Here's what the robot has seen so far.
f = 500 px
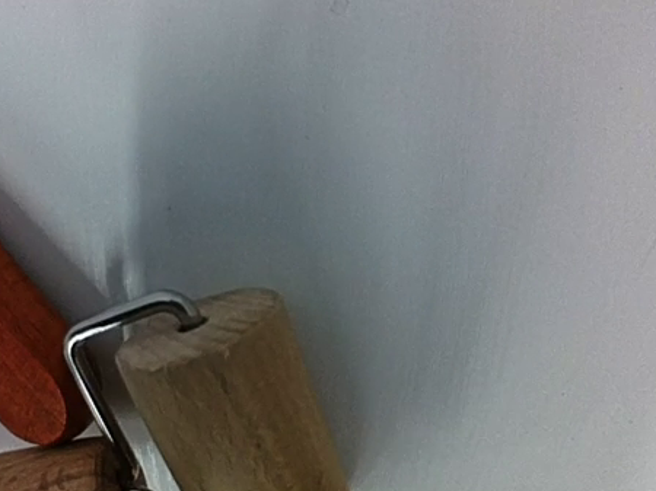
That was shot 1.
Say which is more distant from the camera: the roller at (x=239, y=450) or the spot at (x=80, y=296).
spot at (x=80, y=296)

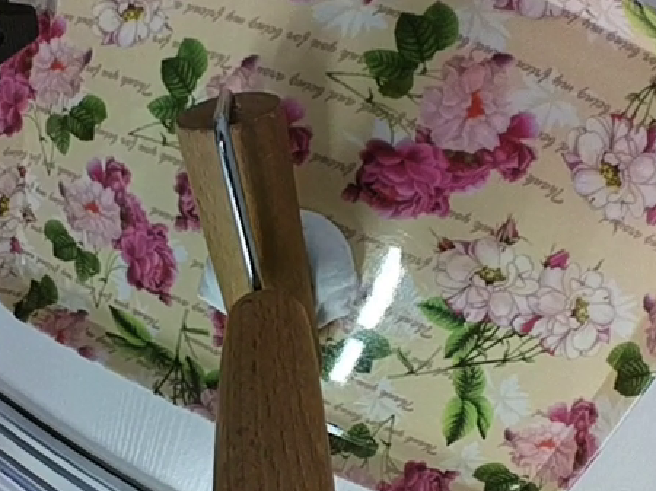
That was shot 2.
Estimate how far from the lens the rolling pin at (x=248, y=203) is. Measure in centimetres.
13

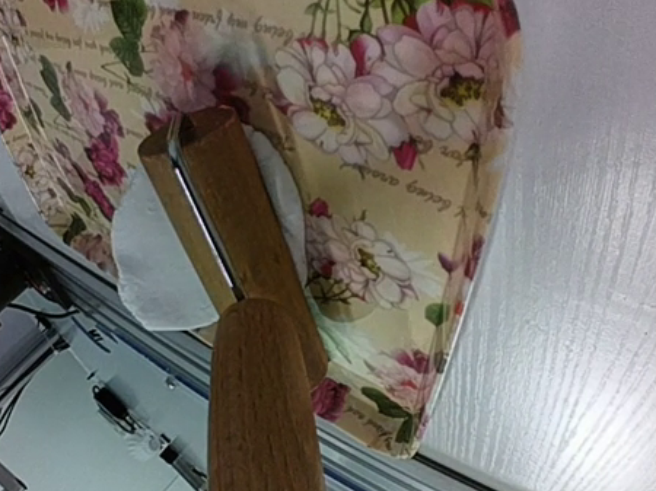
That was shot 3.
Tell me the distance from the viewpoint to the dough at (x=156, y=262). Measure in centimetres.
16

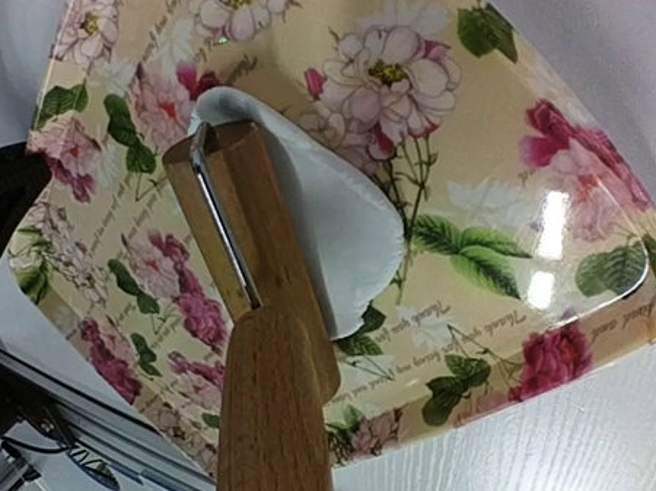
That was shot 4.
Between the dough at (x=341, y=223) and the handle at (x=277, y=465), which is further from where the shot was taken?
dough

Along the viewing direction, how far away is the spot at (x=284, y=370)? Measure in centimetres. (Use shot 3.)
11

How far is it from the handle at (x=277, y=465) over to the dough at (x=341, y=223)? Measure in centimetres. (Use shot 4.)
8

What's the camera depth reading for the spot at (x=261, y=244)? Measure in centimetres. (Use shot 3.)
14

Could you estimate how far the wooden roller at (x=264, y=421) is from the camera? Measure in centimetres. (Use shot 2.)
9

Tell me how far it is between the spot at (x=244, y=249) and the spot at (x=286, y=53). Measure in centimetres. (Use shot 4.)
6

